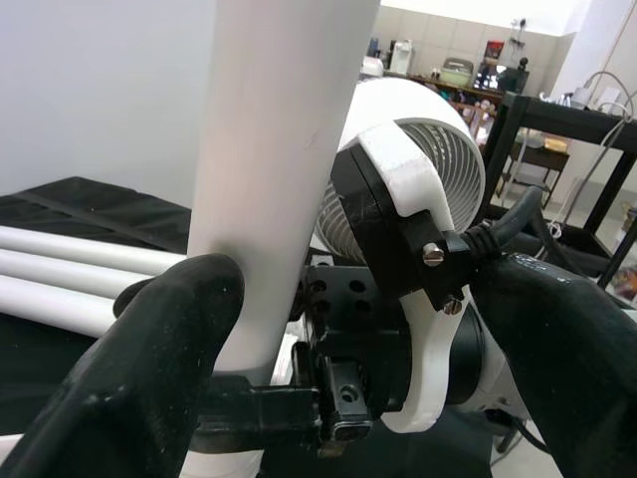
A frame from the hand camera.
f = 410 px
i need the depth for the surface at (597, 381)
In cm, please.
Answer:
6
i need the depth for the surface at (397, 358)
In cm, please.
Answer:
13
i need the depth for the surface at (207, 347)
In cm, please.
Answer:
7
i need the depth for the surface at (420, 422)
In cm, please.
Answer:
14
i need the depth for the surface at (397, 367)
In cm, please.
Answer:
13
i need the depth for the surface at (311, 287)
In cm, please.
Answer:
14
